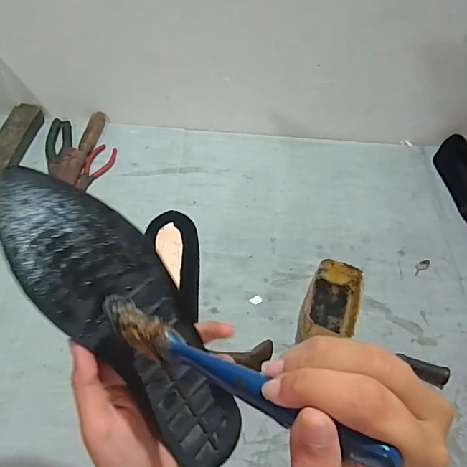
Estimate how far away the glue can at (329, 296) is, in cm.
63.5
